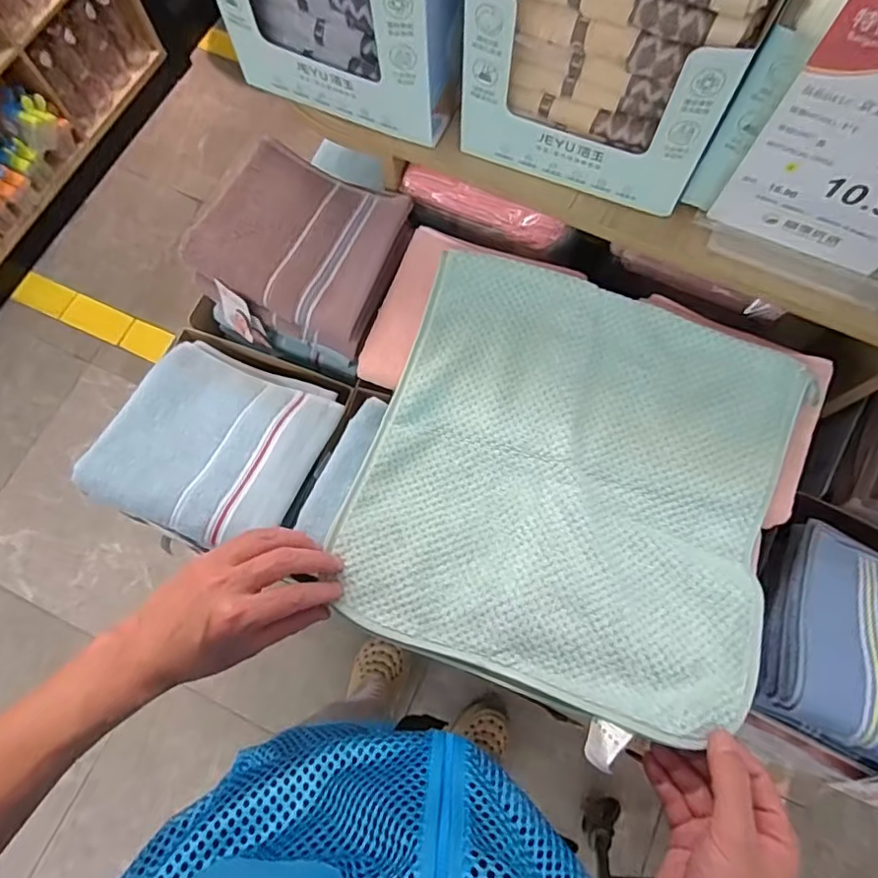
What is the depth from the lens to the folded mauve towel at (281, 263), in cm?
58.0
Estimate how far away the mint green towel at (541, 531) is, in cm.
48.2
